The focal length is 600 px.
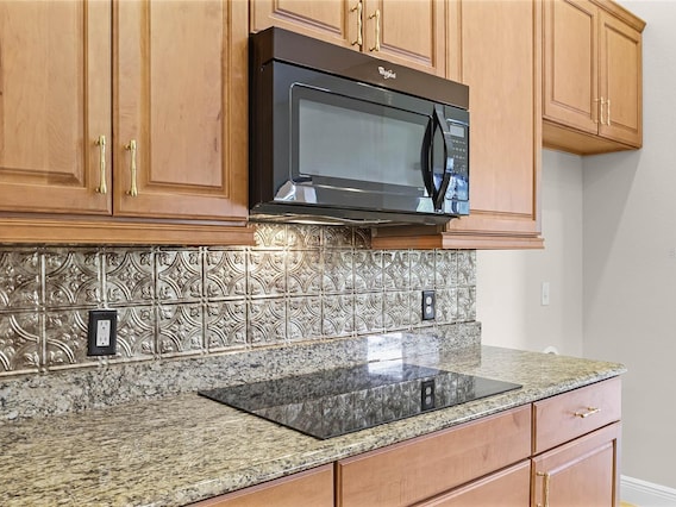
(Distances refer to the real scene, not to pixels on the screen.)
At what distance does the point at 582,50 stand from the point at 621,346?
146 centimetres

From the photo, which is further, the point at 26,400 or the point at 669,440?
the point at 669,440

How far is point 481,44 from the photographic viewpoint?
78.8 inches

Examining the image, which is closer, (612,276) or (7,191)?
(7,191)

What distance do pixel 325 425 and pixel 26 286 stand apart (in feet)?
2.49

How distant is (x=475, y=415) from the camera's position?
149cm

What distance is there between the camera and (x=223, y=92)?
54.4 inches

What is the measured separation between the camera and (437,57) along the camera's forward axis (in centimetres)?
186

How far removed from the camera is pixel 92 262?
4.80 ft

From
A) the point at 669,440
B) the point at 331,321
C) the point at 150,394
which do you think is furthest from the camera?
the point at 669,440

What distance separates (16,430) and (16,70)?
747 mm

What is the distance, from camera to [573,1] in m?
2.50

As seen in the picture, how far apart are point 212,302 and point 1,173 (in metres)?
0.71

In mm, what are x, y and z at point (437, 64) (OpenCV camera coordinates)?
(311, -590, 1865)

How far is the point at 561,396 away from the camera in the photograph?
180 cm

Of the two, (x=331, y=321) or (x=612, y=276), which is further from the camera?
(x=612, y=276)

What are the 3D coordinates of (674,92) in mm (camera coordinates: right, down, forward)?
(1575, -756, 2808)

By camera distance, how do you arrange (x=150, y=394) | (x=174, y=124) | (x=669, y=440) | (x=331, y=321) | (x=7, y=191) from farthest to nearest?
(x=669, y=440)
(x=331, y=321)
(x=150, y=394)
(x=174, y=124)
(x=7, y=191)

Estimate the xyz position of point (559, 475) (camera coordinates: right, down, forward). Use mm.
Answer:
(673, 673, 1813)

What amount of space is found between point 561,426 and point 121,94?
1524 millimetres

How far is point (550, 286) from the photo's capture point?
299cm

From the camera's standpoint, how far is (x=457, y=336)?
93.6 inches

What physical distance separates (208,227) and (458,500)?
0.90 m
